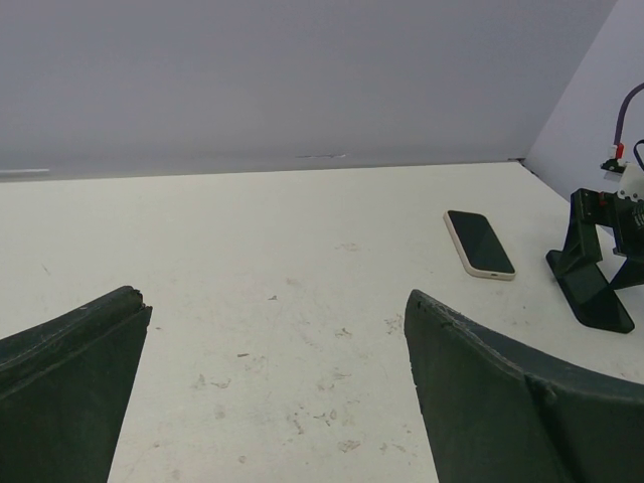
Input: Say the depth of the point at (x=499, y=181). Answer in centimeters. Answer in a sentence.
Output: In camera coordinates, the point at (x=499, y=181) has a depth of 89.2 cm.
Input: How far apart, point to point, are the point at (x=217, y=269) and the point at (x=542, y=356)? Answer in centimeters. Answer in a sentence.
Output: The point at (x=217, y=269) and the point at (x=542, y=356) are 49.1 cm apart.
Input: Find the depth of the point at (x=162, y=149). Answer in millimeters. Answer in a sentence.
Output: The depth of the point at (x=162, y=149) is 689 mm.
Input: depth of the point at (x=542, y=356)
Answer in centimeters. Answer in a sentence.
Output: The point at (x=542, y=356) has a depth from the camera of 9.1 cm.
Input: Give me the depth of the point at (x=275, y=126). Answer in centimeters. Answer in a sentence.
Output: Looking through the camera, the point at (x=275, y=126) is about 74.1 cm away.
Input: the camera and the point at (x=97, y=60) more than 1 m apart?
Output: no
